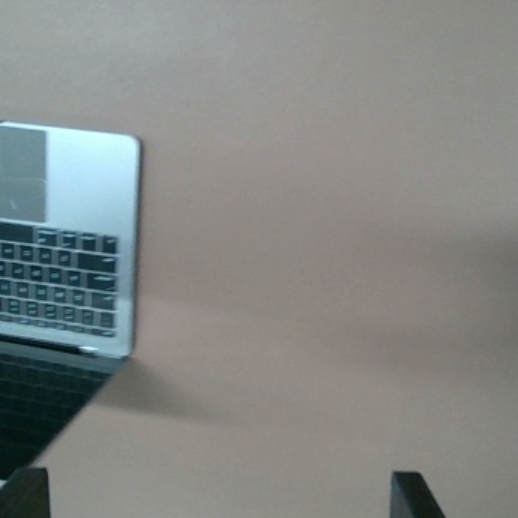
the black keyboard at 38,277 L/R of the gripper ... left
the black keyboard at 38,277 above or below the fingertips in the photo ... above
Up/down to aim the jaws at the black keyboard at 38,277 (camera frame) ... up
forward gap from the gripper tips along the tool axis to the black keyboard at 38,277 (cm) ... 39.4
